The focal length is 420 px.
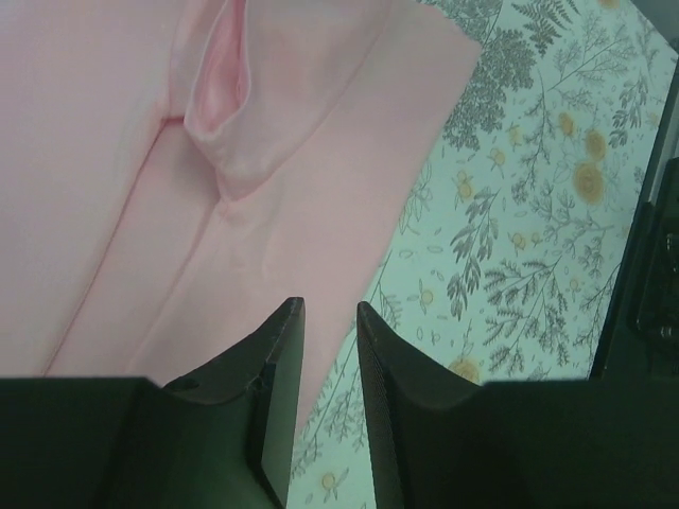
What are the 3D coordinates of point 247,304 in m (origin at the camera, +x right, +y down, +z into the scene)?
(-0.048, 0.027, 0.239)

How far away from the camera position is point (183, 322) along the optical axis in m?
0.23

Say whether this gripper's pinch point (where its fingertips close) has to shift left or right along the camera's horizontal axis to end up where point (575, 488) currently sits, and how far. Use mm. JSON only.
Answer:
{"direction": "right", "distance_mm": 19}

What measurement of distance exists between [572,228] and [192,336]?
0.32m

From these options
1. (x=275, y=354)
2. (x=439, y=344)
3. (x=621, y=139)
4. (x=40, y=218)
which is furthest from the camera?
(x=621, y=139)

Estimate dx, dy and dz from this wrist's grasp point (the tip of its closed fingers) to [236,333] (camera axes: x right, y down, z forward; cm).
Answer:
(-5.2, 2.4, 8.5)

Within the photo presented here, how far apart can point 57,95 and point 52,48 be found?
26mm

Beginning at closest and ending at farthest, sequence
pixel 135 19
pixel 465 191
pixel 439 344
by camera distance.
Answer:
pixel 135 19
pixel 439 344
pixel 465 191

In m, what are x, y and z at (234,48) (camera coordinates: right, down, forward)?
(-0.050, -0.110, 0.216)

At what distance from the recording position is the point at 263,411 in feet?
0.24

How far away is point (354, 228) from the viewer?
0.27 metres

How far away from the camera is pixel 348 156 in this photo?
0.28 meters

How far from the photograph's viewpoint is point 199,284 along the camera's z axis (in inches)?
9.07

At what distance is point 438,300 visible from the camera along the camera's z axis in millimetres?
291

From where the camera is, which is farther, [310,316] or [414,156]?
[414,156]

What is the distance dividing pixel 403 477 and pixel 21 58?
26.2cm

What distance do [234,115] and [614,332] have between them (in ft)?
1.17

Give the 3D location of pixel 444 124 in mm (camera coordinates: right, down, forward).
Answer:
(86, -101, 314)

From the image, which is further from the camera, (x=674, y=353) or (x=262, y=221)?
(x=674, y=353)

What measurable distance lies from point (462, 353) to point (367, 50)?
223 millimetres

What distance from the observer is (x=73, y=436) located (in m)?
0.03

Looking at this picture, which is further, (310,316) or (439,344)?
(439,344)

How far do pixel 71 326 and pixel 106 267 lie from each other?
0.108 ft

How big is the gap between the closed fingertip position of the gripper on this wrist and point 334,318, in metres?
0.11

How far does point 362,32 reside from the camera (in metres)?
0.28

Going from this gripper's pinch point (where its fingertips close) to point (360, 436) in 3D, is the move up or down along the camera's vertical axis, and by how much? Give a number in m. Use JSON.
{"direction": "down", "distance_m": 0.092}

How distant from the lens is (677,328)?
373 mm
